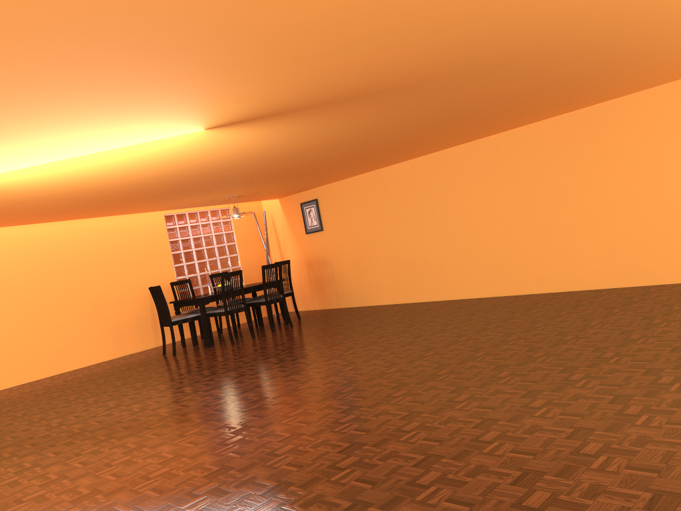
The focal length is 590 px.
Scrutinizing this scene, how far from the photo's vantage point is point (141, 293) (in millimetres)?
7649

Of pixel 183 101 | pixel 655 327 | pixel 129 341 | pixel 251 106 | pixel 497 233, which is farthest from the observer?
pixel 129 341

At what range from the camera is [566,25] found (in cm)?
282

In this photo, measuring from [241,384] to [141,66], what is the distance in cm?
265

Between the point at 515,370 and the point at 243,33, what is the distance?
231 cm

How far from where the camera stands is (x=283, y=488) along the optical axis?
2.28 meters

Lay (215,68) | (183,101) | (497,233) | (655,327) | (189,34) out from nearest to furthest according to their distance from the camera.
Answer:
(189,34)
(215,68)
(183,101)
(655,327)
(497,233)

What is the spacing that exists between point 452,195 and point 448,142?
737 mm

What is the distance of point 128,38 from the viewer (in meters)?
2.02

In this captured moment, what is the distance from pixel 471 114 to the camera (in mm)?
4727

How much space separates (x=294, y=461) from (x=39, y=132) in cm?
203

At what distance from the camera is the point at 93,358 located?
23.4 feet

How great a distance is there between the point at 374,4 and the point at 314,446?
1883mm

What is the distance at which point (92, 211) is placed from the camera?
6.35 meters

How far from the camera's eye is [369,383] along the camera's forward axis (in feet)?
12.0

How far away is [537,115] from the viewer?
17.8 ft

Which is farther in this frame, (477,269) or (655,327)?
(477,269)

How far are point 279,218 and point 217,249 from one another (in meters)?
1.05

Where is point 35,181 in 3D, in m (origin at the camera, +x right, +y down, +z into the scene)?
(-2.15, -0.52, 4.15)

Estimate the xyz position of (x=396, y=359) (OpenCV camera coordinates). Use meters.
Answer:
(0.40, 0.74, 4.21)

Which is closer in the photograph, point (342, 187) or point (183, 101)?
point (183, 101)

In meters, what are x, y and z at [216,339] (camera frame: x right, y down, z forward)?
(-1.54, 1.04, 7.31)
